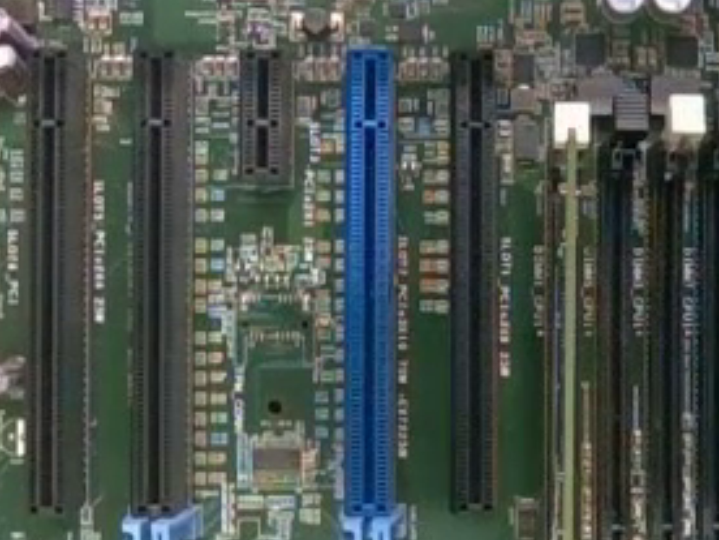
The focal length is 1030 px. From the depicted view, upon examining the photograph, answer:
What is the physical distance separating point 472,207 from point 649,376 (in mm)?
49

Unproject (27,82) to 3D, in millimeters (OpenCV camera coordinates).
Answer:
(-64, -37, 214)

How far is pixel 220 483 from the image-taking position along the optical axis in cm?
21.0

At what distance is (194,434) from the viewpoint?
0.691 ft

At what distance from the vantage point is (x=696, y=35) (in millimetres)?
203

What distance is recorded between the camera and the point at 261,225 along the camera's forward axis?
211 millimetres

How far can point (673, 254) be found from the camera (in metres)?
0.20

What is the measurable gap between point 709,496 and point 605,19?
0.324ft

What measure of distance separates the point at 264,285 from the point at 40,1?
0.238 feet

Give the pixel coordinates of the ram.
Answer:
(571, 418)

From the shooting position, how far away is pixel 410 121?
8.20 inches

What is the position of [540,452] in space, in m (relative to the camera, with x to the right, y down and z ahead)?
(0.036, 0.037, 0.203)

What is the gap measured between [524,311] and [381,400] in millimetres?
33

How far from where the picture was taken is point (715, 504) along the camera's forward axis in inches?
7.76

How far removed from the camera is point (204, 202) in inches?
8.35
